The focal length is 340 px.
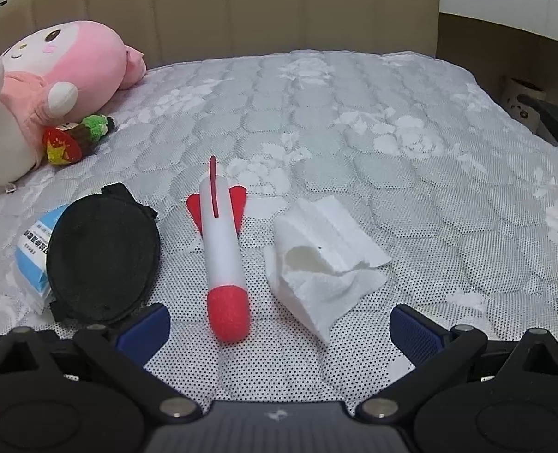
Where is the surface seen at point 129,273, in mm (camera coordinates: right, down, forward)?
(-127, 40, 272)

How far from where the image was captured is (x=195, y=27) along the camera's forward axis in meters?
0.724

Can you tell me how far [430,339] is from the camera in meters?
0.099

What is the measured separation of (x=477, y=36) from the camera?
115.9cm

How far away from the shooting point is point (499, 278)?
0.262 metres

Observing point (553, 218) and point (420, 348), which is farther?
point (553, 218)

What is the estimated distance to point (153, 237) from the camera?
302 millimetres

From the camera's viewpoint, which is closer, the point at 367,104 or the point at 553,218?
the point at 553,218

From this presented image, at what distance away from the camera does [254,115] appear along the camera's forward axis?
502mm

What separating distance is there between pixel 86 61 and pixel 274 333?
52.0 cm

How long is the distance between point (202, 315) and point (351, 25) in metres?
0.766

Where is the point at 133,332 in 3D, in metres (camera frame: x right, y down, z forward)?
(-0.046, 0.034, 0.098)

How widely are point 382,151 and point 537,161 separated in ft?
0.785

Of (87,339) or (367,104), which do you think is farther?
(367,104)

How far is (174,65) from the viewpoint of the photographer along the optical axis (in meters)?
0.752

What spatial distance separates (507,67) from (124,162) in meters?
1.691

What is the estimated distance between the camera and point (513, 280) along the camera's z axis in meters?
0.258

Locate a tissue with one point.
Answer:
[320, 257]

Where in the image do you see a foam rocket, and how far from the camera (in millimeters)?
(223, 253), 269 millimeters
